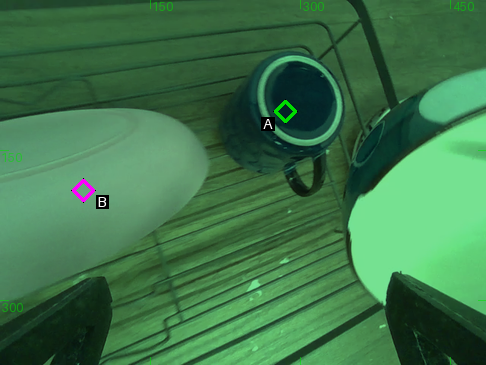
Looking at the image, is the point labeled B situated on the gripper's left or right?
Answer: Left
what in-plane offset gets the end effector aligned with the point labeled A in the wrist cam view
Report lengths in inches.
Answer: Right by 1.1 in / up by 1.1 in
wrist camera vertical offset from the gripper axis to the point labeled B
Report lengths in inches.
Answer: Up by 0.9 in
